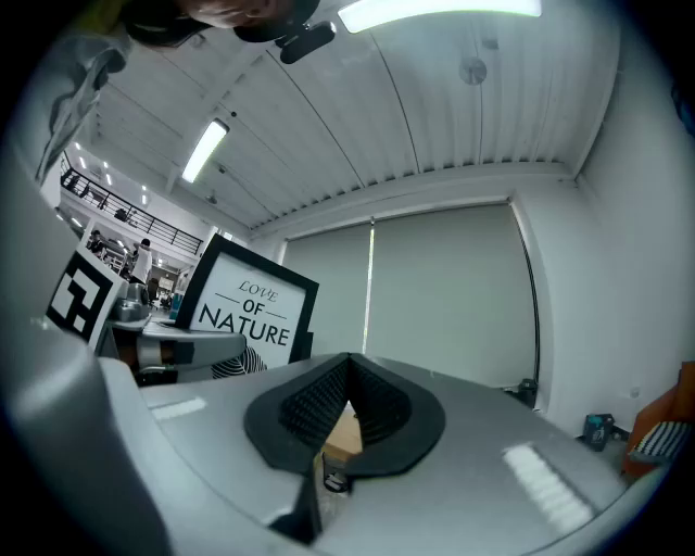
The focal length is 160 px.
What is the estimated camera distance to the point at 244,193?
7.263ft

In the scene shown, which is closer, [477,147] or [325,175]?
[477,147]

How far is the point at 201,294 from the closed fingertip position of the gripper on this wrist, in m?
0.158

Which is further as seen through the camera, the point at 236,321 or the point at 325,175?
the point at 325,175

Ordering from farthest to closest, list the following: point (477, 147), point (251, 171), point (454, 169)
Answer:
point (251, 171), point (454, 169), point (477, 147)

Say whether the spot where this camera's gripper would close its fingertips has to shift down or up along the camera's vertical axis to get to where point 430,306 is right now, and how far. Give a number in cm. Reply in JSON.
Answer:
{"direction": "down", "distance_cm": 27.0}

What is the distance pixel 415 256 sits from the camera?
1.700 meters

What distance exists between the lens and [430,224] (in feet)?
5.677

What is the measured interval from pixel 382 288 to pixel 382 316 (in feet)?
0.999

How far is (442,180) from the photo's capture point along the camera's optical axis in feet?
4.920

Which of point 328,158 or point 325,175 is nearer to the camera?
point 328,158

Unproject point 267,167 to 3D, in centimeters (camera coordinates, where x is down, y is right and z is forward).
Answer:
(-135.3, -104.7, 177.2)

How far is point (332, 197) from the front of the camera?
2.231 m

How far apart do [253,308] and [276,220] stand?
3.088 m

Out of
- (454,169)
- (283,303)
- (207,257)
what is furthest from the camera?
(454,169)

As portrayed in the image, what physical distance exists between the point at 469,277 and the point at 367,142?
5.526ft

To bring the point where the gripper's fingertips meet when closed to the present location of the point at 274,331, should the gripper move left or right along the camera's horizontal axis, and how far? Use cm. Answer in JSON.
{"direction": "left", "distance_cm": 8.7}

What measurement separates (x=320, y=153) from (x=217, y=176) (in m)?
1.652

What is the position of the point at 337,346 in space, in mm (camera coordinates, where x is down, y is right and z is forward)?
(837, -138, 1768)

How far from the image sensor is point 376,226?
81.33 inches

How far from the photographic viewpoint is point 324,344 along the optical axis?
6.063ft

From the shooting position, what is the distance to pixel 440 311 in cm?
141.2

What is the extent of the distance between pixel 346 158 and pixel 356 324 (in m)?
1.861

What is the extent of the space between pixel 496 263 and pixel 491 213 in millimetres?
599

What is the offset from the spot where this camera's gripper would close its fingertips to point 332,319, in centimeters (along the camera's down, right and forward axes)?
(50.4, -19.0, 180.5)

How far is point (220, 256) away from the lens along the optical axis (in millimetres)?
160

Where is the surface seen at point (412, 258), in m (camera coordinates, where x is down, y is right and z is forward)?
(-0.154, 0.678, 1.709)
